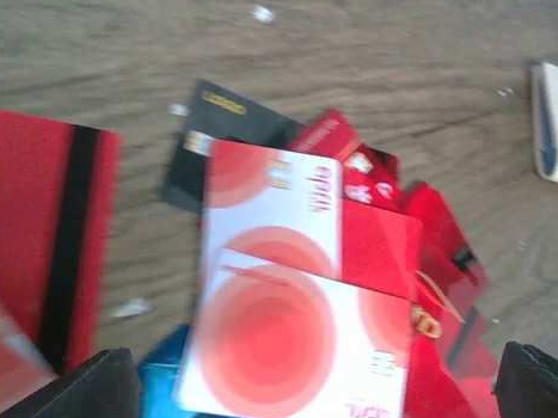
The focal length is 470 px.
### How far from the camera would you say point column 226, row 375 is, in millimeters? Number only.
164

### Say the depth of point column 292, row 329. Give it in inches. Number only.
6.9

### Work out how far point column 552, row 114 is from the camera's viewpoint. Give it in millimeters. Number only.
261

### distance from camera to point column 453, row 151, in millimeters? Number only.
240

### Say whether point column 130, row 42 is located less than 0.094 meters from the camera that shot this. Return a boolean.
False

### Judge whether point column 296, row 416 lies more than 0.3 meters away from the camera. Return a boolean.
False

